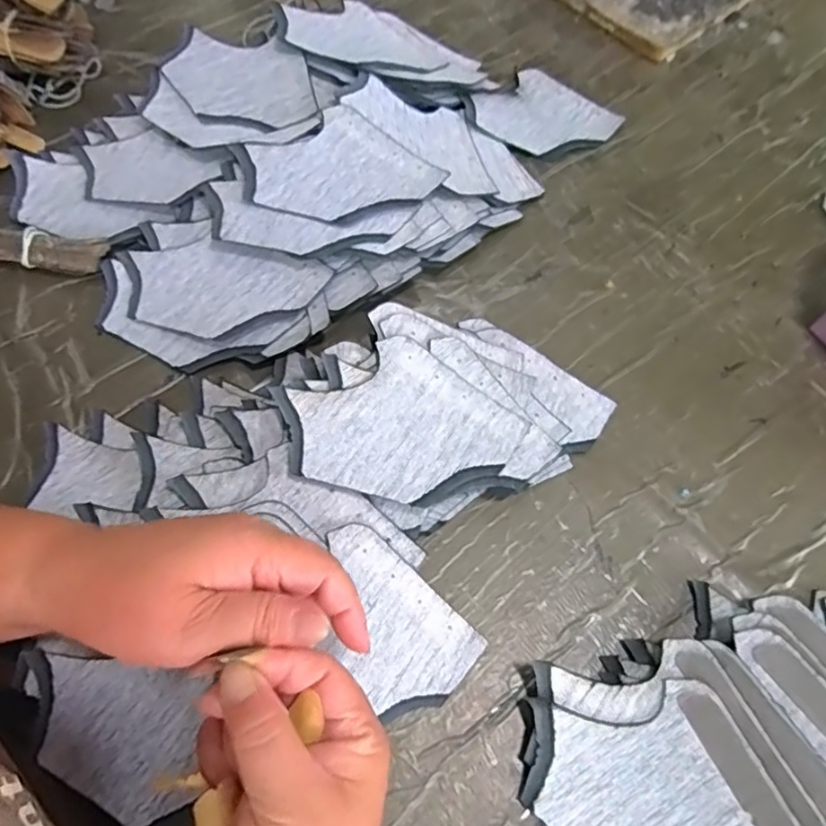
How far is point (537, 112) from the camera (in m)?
0.511
